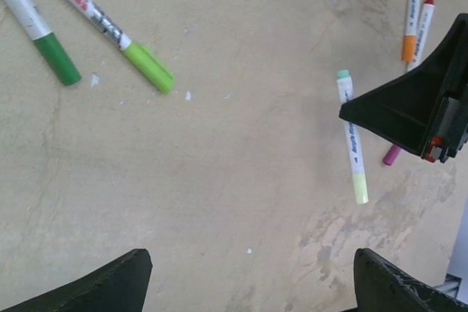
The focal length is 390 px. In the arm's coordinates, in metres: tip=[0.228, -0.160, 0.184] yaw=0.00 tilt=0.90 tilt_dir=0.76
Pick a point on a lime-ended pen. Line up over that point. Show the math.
Lime-ended pen: pixel (136, 52)
Spot straight below the gripper: (93, 175)
Error right in the image ≈ 0.033 m
Error up in the image ≈ 0.083 m
Image right, in the arm's axes = (cos(yaw), sin(yaw)) = (cos(0.00), sin(0.00)) = (1.000, 0.000)
Image up, in the arm's axes = (-sin(yaw), cos(yaw)) = (0.000, 1.000)
Move = error right × image right + error up × image up = 0.033 × (1.000, 0.000) + 0.083 × (0.000, 1.000) = (0.033, 0.083) m
New position = tip + move = (0.228, -0.160) + (0.033, 0.083) = (0.261, -0.077) m
Length of the move = √(0.033² + 0.083²) = 0.089 m
Lined up already (within 0.02 m)? 0.089 ≥ 0.02, so no
